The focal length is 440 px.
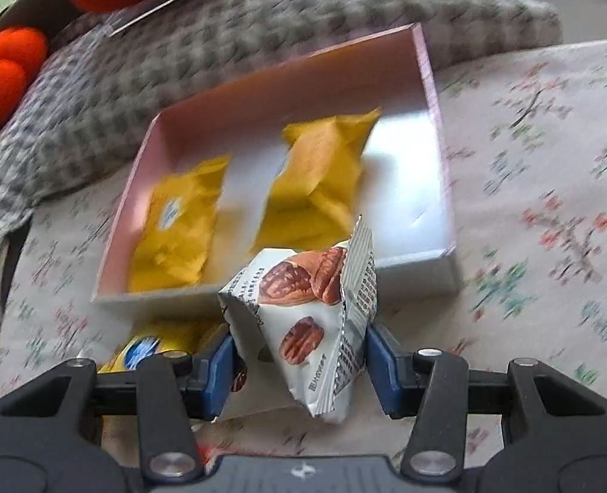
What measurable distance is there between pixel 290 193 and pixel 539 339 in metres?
0.159

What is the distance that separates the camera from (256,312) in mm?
123

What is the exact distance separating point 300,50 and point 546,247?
0.244 metres

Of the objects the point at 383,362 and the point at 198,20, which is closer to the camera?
the point at 383,362

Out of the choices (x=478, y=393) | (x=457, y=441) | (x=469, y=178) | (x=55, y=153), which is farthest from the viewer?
(x=55, y=153)

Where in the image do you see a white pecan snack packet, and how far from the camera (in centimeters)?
(312, 316), 12.1 centimeters

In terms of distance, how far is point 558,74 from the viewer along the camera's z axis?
27.1 centimetres

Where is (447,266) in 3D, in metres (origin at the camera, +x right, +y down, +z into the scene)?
(0.069, 0.010, 0.203)

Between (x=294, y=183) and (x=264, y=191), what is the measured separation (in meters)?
0.086

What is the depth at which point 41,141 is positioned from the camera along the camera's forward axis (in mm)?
457

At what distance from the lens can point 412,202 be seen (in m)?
0.270

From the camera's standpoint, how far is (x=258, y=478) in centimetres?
5.5

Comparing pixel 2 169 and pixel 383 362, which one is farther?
pixel 2 169

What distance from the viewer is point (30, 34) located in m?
0.609

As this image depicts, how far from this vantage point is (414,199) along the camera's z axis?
0.889 feet

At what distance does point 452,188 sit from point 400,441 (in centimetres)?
15.6

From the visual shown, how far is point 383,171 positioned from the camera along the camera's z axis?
0.292 metres

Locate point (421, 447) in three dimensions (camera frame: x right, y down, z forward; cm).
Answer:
(1.8, 3.1, 6.2)
